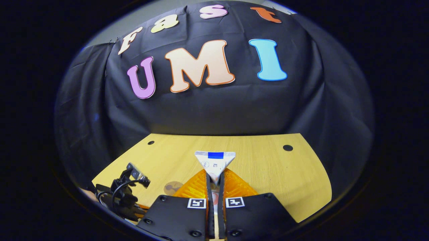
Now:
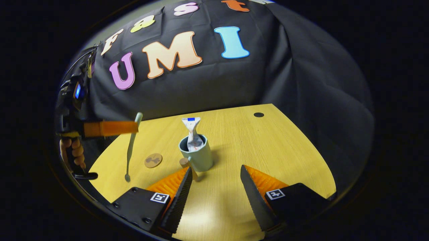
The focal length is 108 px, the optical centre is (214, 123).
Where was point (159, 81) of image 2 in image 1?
[184, 96]
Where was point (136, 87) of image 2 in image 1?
[157, 99]
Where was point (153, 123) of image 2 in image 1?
[173, 141]
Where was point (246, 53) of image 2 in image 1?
[284, 75]
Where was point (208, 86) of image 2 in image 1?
[239, 110]
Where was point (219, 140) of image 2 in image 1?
[248, 175]
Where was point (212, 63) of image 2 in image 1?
[247, 83]
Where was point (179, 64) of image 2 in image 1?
[208, 80]
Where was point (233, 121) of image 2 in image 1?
[262, 153]
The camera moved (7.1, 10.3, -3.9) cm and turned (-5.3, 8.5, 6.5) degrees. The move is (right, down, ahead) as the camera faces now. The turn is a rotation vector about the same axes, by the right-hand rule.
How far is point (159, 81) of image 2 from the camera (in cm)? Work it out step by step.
In image 1: (184, 96)
Lens distortion: too large to triangulate
Estimated depth ~ 57.1 cm
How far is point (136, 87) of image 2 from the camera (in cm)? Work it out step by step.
In image 1: (157, 99)
Lens distortion: too large to triangulate
Estimated depth ~ 56.3 cm
